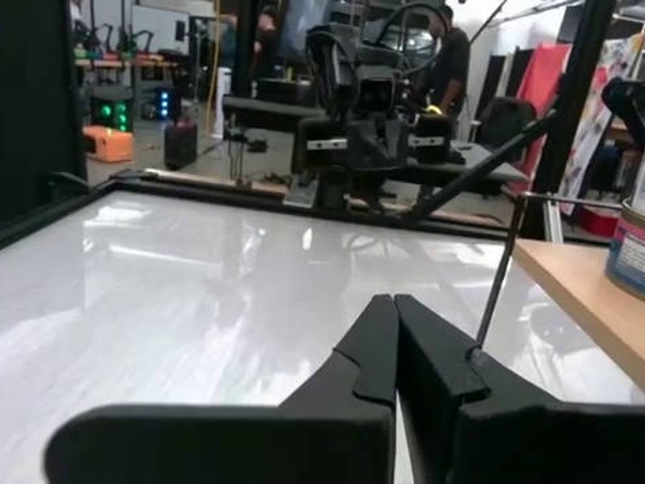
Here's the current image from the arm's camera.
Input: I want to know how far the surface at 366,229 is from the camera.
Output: 737 mm.
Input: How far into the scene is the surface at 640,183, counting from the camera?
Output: I'd estimate 228 mm.
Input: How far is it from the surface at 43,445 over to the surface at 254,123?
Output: roughly 989 mm
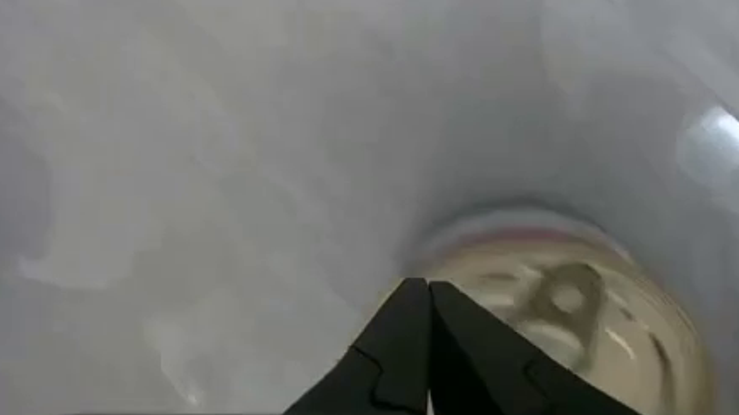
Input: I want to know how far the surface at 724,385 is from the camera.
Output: 171 mm.
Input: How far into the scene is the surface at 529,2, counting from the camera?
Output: I'd estimate 147 mm.
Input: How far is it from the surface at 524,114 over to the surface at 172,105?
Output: roughly 110 mm
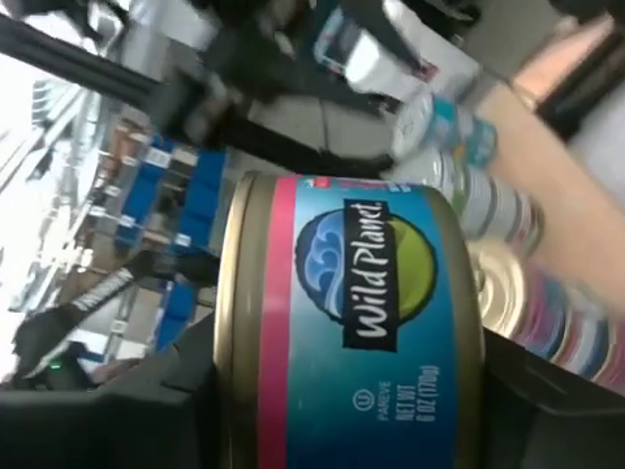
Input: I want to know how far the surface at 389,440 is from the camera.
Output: 68 mm.
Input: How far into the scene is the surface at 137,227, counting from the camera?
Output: I'd estimate 3727 mm.
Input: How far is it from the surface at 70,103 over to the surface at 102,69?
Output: roughly 4046 mm
